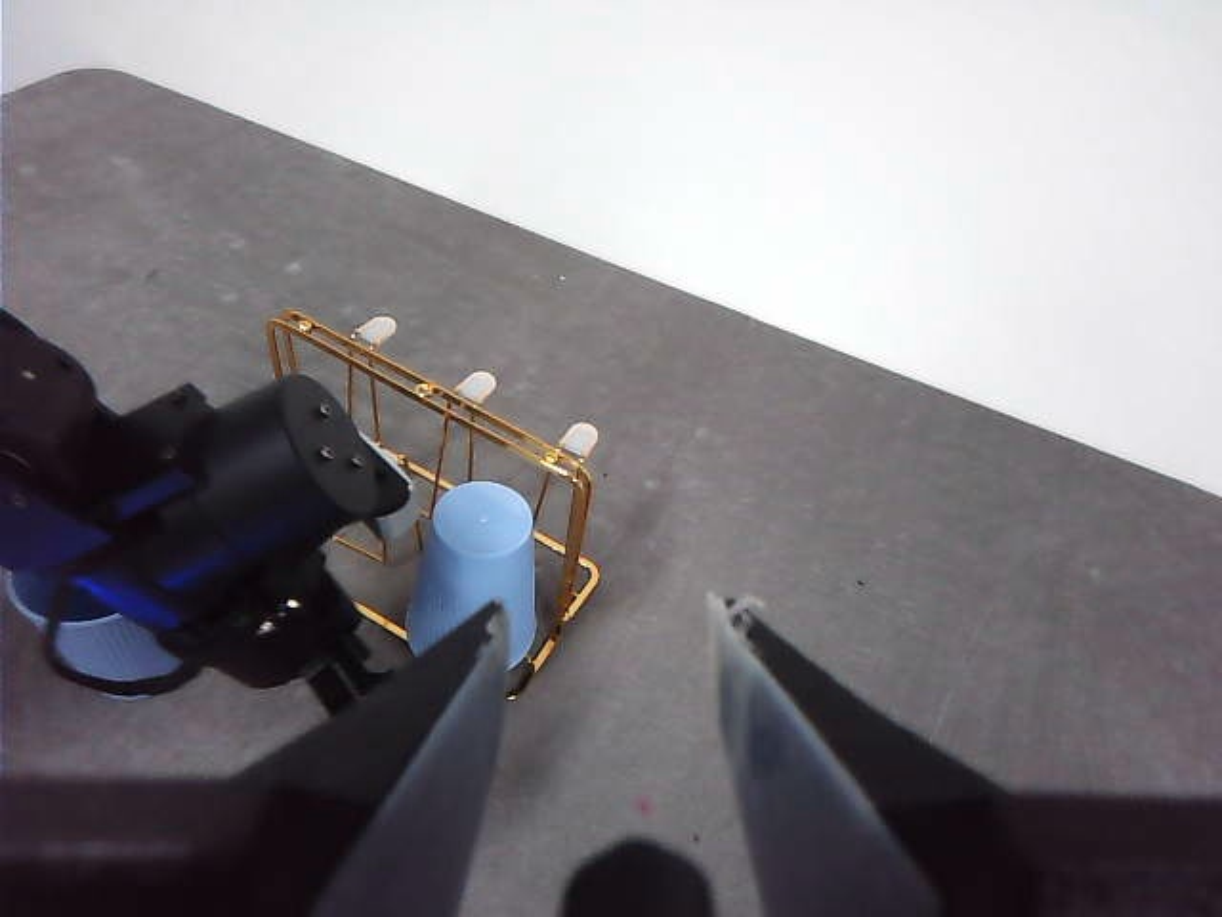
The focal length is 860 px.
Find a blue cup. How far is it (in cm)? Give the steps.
Location: (478, 562)
Endpoints: (423, 562), (534, 580)
Apparent size = √((534 - 423)² + (580 - 562)²) = 112 px
Actual size ≈ 6.5 cm
Depth = focal length × actual size / apparent size = 860 × 6.5 / 112 = 49.9 cm
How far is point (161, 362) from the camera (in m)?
0.703
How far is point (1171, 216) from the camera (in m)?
0.699
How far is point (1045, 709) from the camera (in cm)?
63.4
